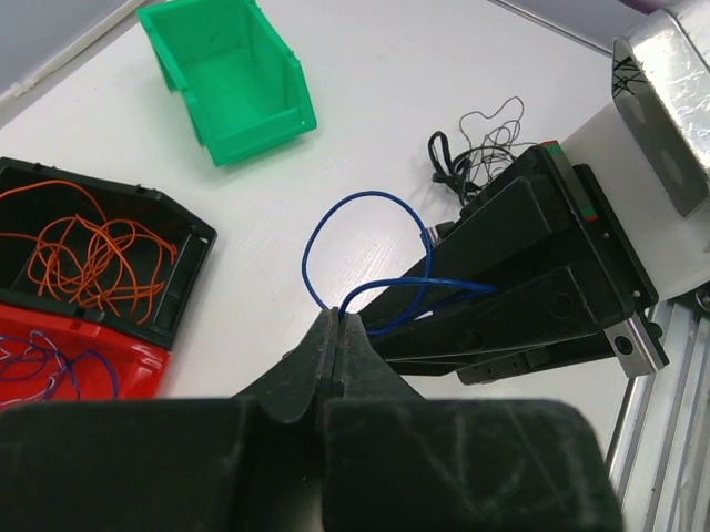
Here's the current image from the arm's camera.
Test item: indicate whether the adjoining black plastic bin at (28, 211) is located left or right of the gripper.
I'd say left.
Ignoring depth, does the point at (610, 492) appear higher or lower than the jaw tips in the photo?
The point at (610, 492) is lower in the photo.
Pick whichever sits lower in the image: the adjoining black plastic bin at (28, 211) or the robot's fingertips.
In the image, the robot's fingertips appear lower than the adjoining black plastic bin at (28, 211).
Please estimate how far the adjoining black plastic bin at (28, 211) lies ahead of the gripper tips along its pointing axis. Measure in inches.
Roughly 8.1 in.
